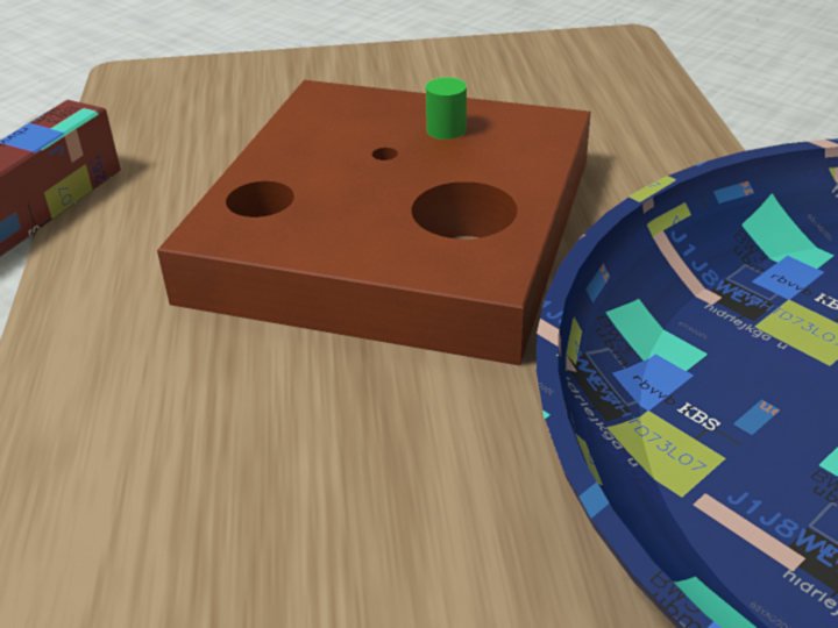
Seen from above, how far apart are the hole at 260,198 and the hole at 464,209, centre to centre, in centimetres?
approximately 5.8 cm

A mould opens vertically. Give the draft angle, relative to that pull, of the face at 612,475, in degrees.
approximately 51°

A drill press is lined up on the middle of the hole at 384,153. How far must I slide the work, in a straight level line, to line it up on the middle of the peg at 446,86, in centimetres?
approximately 2.4 cm

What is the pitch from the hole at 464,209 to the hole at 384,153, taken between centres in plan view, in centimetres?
approximately 3.9 cm

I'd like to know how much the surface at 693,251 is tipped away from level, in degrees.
approximately 36°

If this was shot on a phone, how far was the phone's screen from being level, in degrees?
approximately 51°

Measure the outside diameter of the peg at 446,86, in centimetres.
approximately 1.2 cm

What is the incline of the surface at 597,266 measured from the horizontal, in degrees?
approximately 60°

